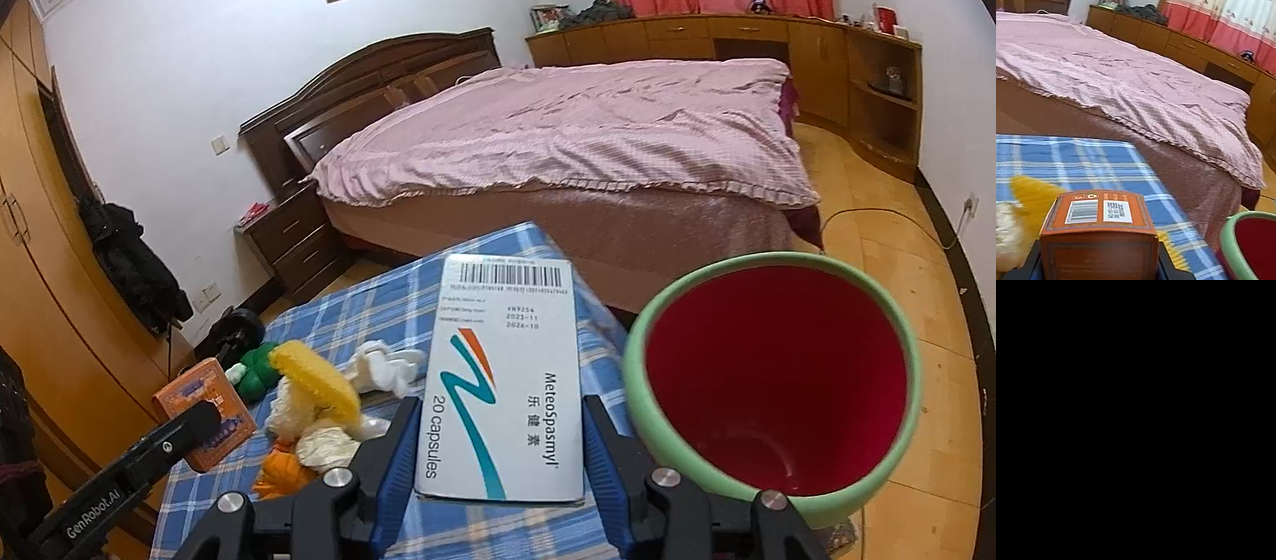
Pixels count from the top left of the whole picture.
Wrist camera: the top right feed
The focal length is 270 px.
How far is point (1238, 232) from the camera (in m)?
0.422
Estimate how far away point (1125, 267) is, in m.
0.094
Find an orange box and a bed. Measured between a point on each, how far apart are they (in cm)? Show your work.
Orange box: at (1099, 274), depth ≈ 9.4 cm
Bed: at (1105, 81), depth ≈ 102.8 cm
Offset in the image plane ≈ 42.2 cm
Depth offset = 102.8 - 9.4 = 93.4 cm
Total distance = sqrt(offset in the image plane^2 + depth offset^2) = sqrt(42.2^2 + 93.4^2) = 102.5 cm
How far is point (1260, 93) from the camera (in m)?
2.481
